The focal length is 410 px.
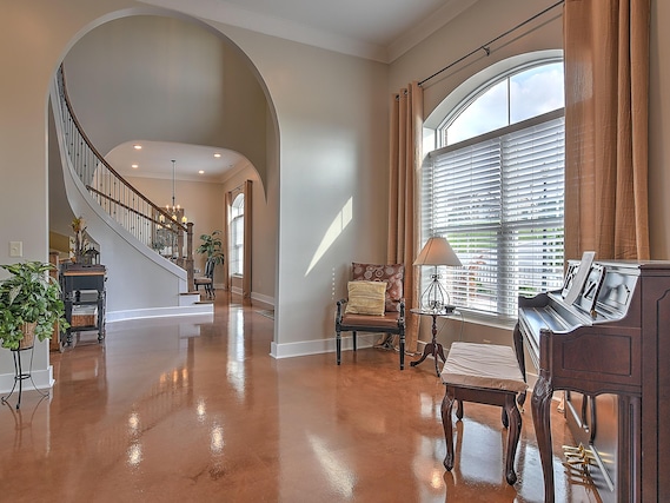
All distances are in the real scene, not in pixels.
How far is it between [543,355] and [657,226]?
5.03 feet

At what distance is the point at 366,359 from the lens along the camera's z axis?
461cm

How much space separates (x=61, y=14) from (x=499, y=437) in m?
4.94

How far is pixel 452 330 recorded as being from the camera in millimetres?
4453

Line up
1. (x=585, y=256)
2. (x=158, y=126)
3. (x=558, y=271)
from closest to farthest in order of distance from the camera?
(x=585, y=256) → (x=558, y=271) → (x=158, y=126)

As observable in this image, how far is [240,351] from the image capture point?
16.2 ft

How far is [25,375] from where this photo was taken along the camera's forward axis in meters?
3.34

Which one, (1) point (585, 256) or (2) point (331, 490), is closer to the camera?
(2) point (331, 490)

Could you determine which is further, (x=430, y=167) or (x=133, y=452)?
(x=430, y=167)

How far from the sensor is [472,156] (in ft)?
14.3

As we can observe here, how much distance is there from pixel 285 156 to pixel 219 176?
8.09 m

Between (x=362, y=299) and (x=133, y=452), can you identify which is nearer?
(x=133, y=452)

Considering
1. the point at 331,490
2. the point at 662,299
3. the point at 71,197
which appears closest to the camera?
the point at 662,299

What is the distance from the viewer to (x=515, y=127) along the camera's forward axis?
12.7 feet

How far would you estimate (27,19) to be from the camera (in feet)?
11.2

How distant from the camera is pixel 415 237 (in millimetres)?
4768

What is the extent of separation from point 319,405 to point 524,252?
2.29m

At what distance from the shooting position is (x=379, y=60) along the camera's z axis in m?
5.28

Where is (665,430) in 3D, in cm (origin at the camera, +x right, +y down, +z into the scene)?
(133, 72, 169)

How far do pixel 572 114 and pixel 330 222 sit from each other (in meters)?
2.72

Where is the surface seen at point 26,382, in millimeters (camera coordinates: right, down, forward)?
(-2705, 1145, 3469)

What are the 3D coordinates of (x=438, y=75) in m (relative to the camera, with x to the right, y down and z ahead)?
(1.15, -1.95, 4.57)

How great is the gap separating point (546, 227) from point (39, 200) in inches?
173
